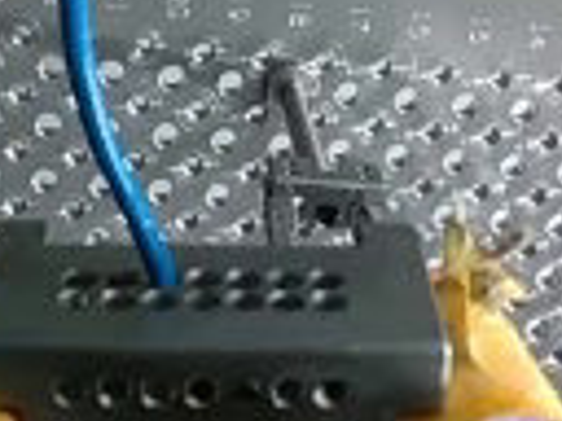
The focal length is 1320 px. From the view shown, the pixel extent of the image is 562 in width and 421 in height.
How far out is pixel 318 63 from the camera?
0.465 metres

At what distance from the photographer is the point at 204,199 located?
0.480 metres

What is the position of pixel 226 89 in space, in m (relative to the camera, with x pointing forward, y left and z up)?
(0.467, 0.019, 0.043)

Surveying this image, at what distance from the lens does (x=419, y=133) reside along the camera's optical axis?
0.475 m

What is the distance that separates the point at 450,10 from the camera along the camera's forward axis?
46.1 centimetres

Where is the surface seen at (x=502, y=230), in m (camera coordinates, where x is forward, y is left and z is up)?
(0.490, -0.081, -0.007)

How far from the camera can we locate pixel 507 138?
1.565 feet

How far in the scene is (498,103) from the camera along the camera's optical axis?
47.3cm

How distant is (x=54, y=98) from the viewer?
0.464 meters

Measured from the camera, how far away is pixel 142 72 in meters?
0.462

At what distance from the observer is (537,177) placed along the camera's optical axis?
483 millimetres

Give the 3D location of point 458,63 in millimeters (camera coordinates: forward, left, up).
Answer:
(467, -62, 51)
